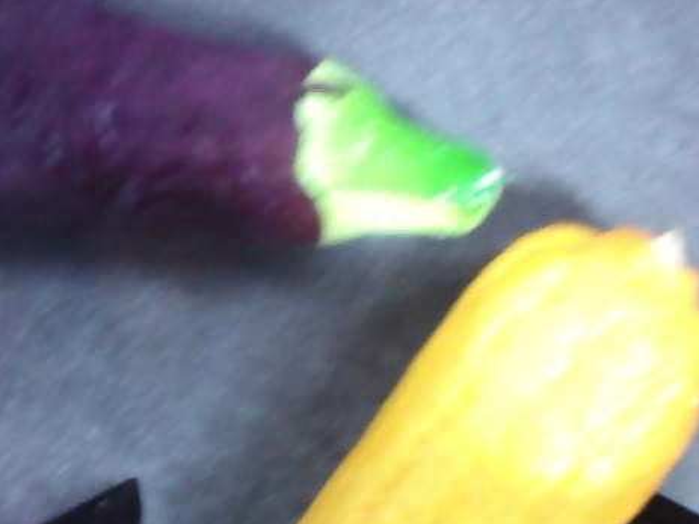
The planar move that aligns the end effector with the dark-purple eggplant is 5 cm to the left and 7 cm up.
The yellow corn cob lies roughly 4 cm from the fingertips.
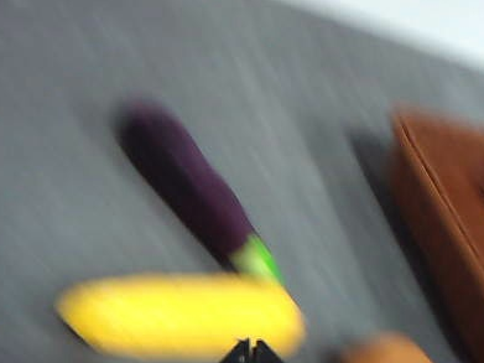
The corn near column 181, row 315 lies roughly 16 cm from the fingertips.
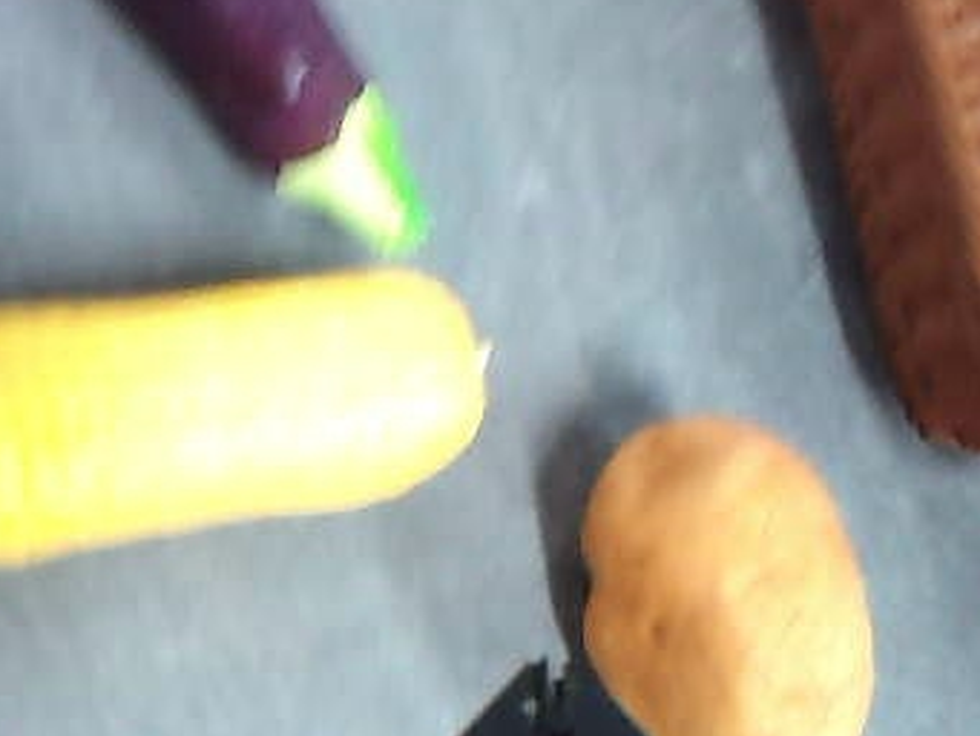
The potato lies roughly 14 cm from the fingertips.
